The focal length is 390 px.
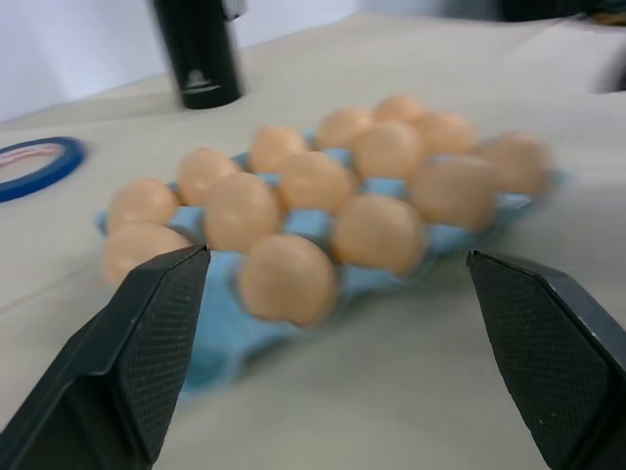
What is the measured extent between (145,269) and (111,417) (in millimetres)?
27

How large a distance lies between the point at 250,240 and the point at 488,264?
4.43 inches

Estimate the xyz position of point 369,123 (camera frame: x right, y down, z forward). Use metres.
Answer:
(0.038, -0.071, 0.245)

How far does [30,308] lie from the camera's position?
212 millimetres

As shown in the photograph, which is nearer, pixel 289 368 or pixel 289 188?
pixel 289 368

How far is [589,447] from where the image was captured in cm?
6.0

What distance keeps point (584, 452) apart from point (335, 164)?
165mm

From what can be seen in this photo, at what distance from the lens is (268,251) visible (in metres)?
0.156

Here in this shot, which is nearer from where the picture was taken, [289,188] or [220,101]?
[289,188]

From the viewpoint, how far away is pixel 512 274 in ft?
0.265

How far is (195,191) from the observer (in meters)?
0.215

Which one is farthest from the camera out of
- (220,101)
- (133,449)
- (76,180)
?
(220,101)

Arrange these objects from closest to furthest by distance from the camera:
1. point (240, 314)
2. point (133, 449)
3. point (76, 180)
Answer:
1. point (133, 449)
2. point (240, 314)
3. point (76, 180)

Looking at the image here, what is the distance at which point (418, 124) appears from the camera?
0.241m

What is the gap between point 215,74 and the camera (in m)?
0.423

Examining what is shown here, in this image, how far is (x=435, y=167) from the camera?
198mm

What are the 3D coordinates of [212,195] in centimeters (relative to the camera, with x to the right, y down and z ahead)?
(-5.0, -2.0, 19.7)

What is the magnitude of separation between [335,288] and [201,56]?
0.349 m

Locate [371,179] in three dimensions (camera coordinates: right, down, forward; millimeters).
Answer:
(33, -30, 207)

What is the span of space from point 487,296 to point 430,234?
8.6 cm

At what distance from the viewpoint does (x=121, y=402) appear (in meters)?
0.058

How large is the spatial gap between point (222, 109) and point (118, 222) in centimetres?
27.7

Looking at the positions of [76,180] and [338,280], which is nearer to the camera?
[338,280]
